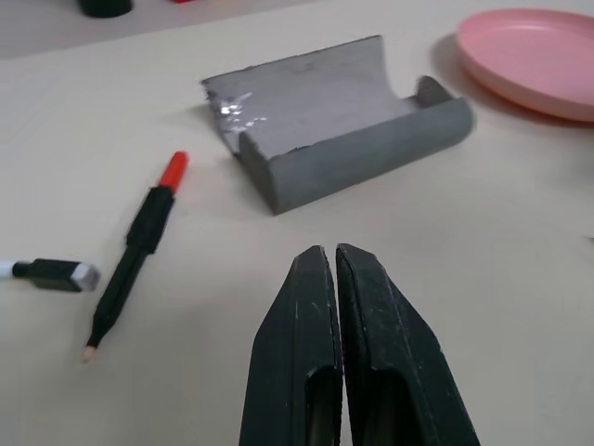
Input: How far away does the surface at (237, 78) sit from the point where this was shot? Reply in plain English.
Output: Estimated at 256 millimeters.
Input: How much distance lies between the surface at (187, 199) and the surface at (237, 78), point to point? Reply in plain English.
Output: roughly 98 millimeters
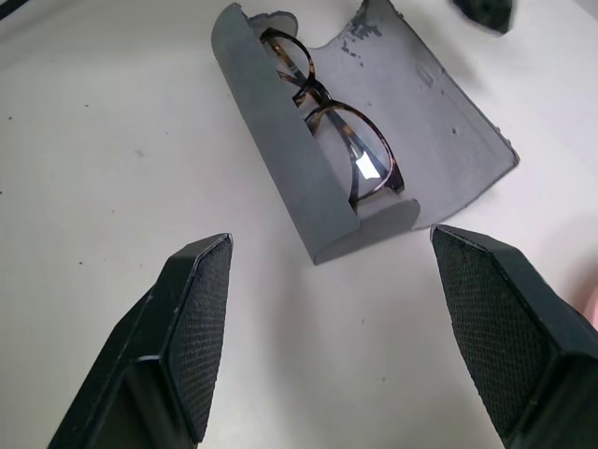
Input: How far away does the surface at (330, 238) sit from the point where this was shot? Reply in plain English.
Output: Estimated at 165 millimeters.
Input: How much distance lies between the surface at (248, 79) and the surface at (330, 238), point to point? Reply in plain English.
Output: roughly 103 millimeters
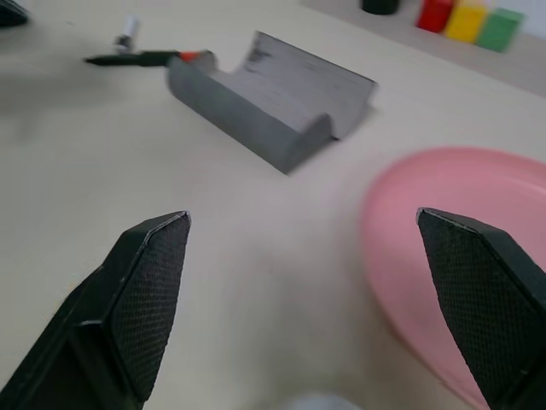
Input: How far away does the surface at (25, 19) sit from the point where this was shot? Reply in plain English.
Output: Estimated at 403 millimeters.
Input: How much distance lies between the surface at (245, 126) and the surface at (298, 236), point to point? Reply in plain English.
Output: roughly 102 millimeters
